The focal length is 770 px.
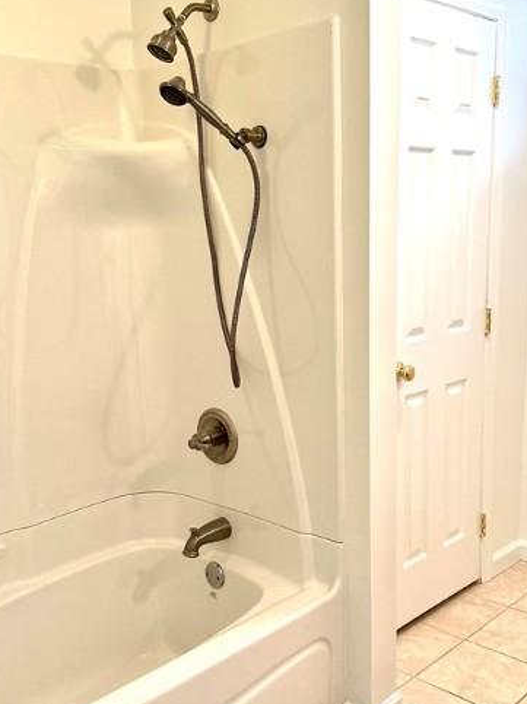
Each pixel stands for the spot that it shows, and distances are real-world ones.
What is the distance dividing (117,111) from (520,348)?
5.70 feet

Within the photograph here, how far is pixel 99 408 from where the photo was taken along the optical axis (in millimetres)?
2318

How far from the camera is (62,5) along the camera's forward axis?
2153mm

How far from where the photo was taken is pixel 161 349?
239 centimetres

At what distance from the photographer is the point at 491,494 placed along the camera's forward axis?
115 inches

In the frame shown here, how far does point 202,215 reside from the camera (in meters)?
2.18

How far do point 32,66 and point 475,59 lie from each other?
1.42 metres

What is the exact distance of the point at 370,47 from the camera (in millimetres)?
1765

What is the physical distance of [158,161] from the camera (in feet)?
7.19

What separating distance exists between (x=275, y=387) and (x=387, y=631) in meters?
0.73

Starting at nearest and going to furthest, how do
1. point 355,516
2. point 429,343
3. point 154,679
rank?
point 154,679 → point 355,516 → point 429,343

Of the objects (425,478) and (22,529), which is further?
(425,478)

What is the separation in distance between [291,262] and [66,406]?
80cm

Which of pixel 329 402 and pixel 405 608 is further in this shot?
pixel 405 608

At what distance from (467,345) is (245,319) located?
3.25 ft

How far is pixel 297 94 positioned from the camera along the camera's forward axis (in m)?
1.90

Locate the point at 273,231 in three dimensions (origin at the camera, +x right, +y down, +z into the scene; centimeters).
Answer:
(3, -31, 200)

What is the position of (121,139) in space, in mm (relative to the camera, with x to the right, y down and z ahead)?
(-422, -632, 2314)

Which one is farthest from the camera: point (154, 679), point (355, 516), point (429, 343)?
point (429, 343)

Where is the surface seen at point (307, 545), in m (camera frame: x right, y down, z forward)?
(0.12, 0.52, 2.04)

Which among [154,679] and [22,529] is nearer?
[154,679]

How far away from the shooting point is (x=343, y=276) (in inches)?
74.2

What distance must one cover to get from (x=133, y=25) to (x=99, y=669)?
1.90 meters
